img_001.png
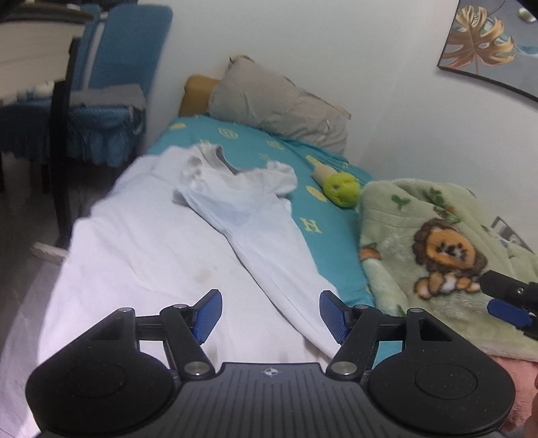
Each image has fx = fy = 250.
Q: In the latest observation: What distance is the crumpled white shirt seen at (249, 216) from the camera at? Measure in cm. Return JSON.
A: {"estimate_cm": 43.5}
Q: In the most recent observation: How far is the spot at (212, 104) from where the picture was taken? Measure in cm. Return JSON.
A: {"estimate_cm": 98.1}
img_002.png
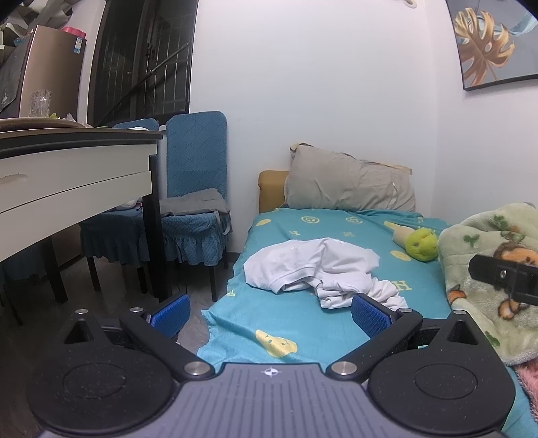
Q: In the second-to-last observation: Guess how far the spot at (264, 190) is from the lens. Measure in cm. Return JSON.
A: {"estimate_cm": 51.4}
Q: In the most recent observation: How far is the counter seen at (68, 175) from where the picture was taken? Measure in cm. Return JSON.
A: {"estimate_cm": 35.9}
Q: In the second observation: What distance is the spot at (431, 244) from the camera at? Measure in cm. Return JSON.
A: {"estimate_cm": 68.2}
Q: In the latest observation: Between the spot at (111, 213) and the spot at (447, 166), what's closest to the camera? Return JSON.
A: {"estimate": "spot at (111, 213)"}
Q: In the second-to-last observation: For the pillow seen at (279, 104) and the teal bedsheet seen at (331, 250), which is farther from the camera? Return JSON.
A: {"estimate": "pillow"}
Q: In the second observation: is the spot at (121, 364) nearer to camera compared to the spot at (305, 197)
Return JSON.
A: {"estimate": true}
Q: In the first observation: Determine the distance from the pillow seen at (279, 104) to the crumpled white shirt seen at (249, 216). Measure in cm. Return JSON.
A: {"estimate_cm": 79.5}
